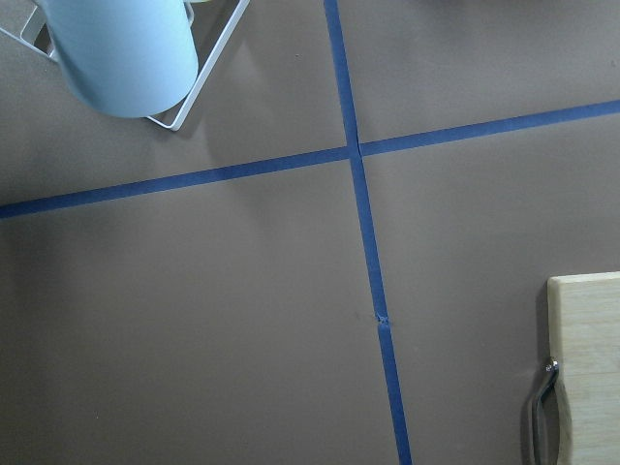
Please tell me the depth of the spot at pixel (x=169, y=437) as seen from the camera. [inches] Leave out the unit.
14.3
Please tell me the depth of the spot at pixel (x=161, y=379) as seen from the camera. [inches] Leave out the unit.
14.2
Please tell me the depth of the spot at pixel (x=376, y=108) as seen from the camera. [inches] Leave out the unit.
13.6
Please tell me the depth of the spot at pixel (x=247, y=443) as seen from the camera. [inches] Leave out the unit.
14.3
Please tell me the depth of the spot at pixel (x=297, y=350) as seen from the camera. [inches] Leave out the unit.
14.1
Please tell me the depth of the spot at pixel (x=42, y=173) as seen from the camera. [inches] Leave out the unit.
13.8
